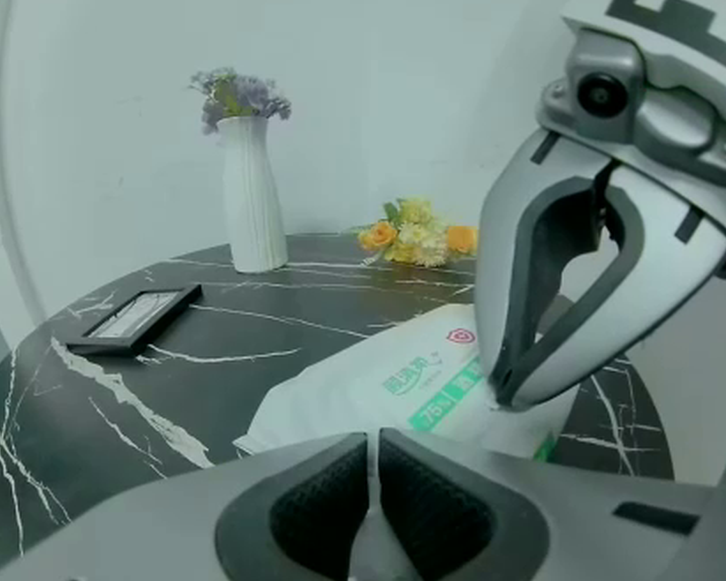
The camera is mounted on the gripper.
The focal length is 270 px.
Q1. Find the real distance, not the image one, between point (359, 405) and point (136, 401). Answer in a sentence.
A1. It's about 0.188m.

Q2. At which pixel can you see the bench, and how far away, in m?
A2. I'd need a view that shows the bench, and this one doesn't.

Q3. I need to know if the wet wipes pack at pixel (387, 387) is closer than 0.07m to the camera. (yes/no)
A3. no

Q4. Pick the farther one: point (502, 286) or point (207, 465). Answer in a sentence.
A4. Point (207, 465) is farther.

